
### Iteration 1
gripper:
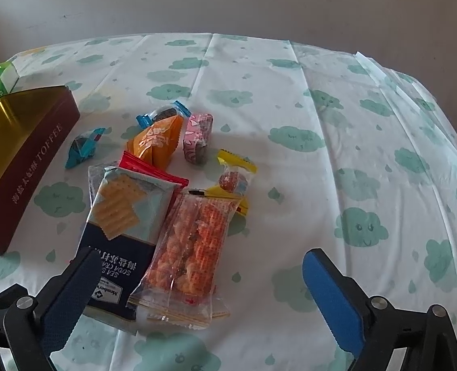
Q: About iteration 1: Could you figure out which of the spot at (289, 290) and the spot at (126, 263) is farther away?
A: spot at (289, 290)

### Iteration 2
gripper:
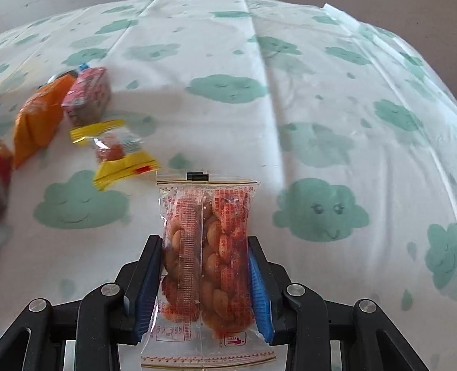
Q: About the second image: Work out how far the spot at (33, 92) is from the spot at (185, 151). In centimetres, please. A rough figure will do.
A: 21

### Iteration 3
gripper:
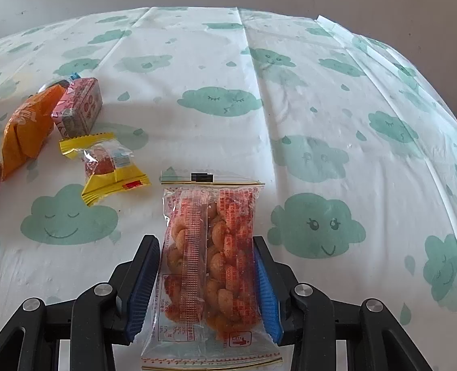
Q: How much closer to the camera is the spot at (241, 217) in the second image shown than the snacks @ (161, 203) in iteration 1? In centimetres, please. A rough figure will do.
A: 6
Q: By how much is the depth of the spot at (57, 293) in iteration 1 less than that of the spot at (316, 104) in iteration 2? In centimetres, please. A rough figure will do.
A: 14
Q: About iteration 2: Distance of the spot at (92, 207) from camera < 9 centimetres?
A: no
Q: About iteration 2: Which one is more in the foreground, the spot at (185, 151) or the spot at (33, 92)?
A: spot at (185, 151)
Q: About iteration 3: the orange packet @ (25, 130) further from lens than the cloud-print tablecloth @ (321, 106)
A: no
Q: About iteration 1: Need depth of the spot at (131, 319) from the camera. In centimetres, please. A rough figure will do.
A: 15
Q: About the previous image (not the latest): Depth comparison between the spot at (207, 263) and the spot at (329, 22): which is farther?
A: spot at (329, 22)
